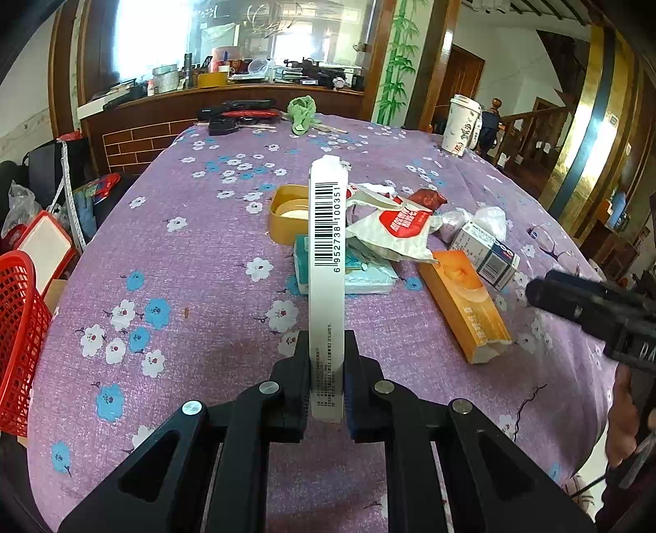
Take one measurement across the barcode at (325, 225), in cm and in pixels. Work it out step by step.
Real size ≈ 3.2 cm
Opposite edges: (324, 265), (327, 182)
Size in pixels = √((327 - 324)² + (265 - 182)²) = 83 px
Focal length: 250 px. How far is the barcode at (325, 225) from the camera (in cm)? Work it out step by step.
Depth = focal length × real size / size in pixels = 250 × 3.2 / 83 = 9.6 cm
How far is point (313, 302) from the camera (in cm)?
9.6
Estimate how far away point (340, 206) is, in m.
0.092
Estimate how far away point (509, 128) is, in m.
1.987
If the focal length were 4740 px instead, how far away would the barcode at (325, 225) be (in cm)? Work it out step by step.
Depth = focal length × real size / size in pixels = 4740 × 3.2 / 83 = 182.7 cm
